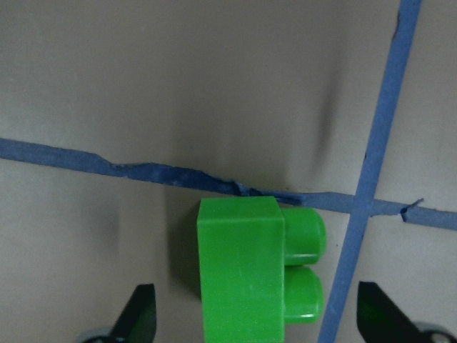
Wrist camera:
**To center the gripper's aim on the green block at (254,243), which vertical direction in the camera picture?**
Should be up.

